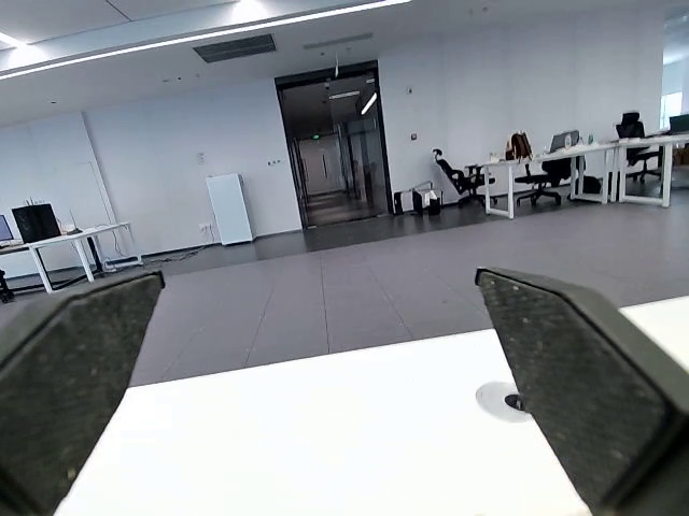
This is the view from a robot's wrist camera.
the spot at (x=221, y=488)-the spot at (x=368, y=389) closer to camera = The spot at (x=221, y=488)
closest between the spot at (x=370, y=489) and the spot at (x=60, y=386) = The spot at (x=60, y=386)
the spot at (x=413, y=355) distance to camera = 456 millimetres
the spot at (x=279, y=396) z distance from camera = 414 millimetres
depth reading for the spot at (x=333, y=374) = 440 millimetres
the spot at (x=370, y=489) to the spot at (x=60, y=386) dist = 277 millimetres
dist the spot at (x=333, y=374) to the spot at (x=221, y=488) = 184 millimetres
